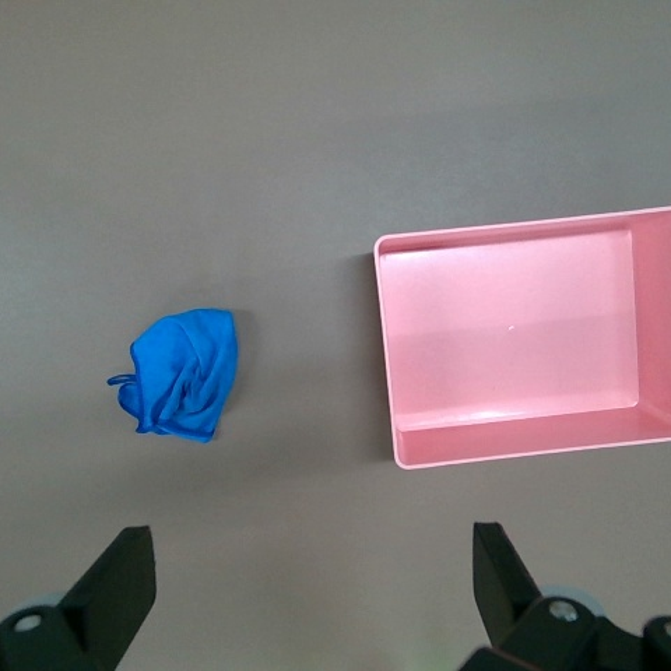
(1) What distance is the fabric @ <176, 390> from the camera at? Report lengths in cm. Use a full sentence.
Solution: The z-distance from the camera to the fabric @ <176, 390> is 61 centimetres.
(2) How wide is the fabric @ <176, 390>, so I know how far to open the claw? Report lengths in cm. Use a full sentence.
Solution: The span of the fabric @ <176, 390> from edge to edge is 11 centimetres.
